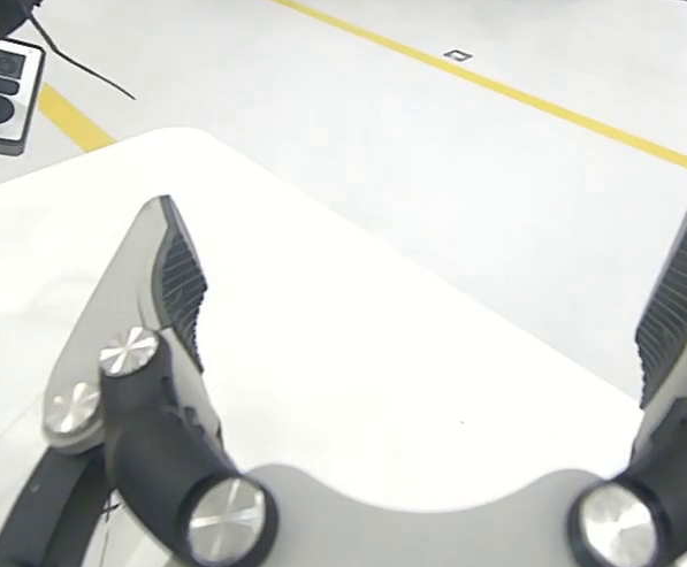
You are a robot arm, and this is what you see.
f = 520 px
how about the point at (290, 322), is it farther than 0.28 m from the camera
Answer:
Yes
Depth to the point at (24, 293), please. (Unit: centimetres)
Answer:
About 49.1 cm
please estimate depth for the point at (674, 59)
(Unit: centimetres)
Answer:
About 245.5 cm
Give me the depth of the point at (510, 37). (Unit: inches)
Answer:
About 104.7 in
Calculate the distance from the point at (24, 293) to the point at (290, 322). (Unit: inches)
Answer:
About 8.7 in
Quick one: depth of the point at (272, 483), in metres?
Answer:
About 0.071 m
